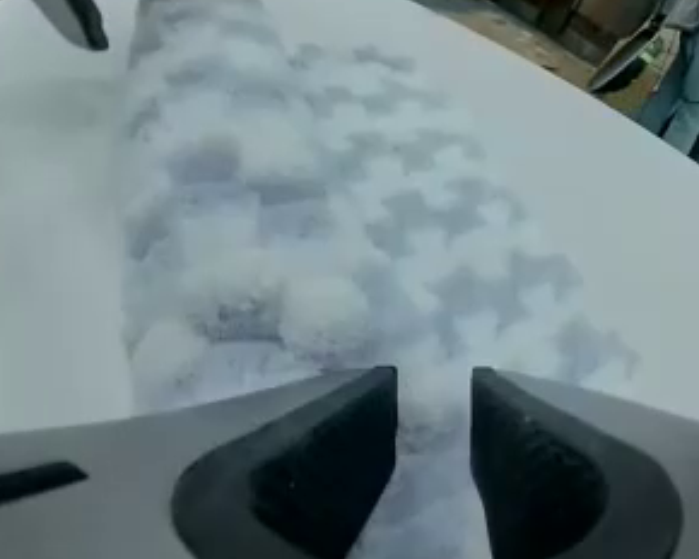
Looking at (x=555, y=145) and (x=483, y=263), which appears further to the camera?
(x=555, y=145)

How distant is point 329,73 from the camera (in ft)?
0.843

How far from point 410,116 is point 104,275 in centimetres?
20.8

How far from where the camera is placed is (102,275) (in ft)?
0.502

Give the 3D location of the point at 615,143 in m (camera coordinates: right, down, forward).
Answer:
(0.273, -0.132, 0.292)

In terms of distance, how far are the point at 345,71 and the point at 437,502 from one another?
28.5 cm

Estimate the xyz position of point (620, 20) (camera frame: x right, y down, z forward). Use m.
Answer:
(2.161, -2.055, 1.919)

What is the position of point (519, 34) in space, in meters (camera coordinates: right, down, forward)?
(1.363, -2.017, 2.342)

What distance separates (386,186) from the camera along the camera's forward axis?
19.4 centimetres

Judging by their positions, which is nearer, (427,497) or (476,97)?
(427,497)

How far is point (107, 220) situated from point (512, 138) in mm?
274

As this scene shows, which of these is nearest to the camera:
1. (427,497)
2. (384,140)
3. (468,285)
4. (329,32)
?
(427,497)

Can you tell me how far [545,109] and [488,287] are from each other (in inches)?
9.65

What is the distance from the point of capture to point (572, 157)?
10.10 inches

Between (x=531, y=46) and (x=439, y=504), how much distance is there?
317.4 cm

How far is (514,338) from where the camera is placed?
0.163m

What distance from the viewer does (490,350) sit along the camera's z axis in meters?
0.159

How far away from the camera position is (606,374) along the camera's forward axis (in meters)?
0.164

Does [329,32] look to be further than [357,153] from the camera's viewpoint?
Yes

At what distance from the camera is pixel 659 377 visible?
16.7 cm

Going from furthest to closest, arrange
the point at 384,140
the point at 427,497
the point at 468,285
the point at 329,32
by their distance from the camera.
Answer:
the point at 329,32
the point at 384,140
the point at 468,285
the point at 427,497

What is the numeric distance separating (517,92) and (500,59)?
8.1cm

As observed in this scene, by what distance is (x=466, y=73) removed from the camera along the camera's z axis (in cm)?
29.8
